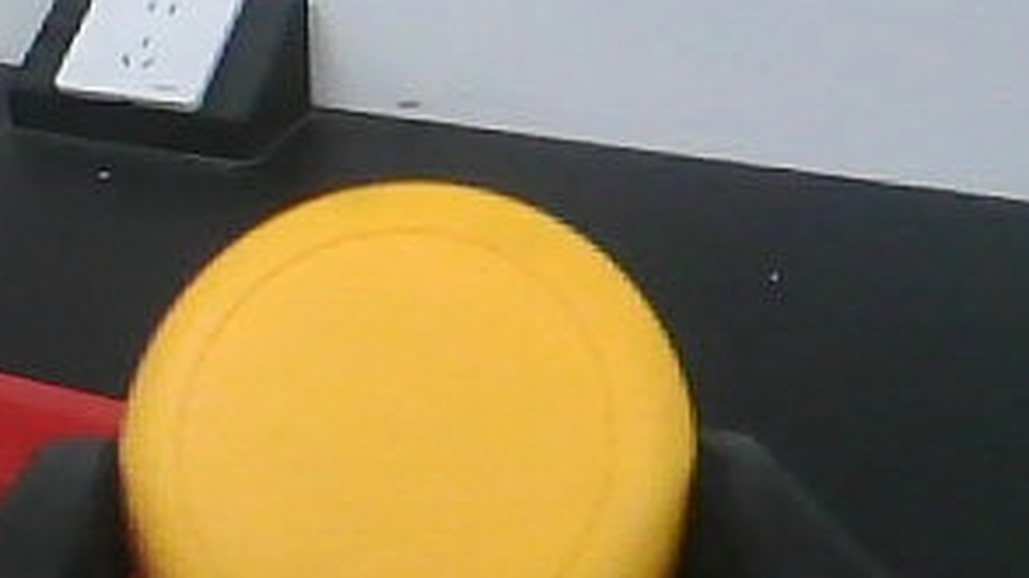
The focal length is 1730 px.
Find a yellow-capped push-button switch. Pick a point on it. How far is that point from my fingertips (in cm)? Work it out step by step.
Where the fingertips would meet: at (393, 567), depth ≈ 12.0 cm
Yellow-capped push-button switch: at (407, 429), depth ≈ 10.9 cm
Ahead = object depth − fingertip depth = 10.9 − 12.0 = -1.1 cm
Right of the fingertips ≈ 0.1 cm
Down from the fingertips ≈ -1.1 cm
Total distance = √(ahead² + right² + down²) = √((-1.1)² + 0.1² + (-1.1)²) = 1.6 cm
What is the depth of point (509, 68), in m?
0.943
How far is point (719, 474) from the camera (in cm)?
11.1
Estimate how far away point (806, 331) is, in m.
0.747
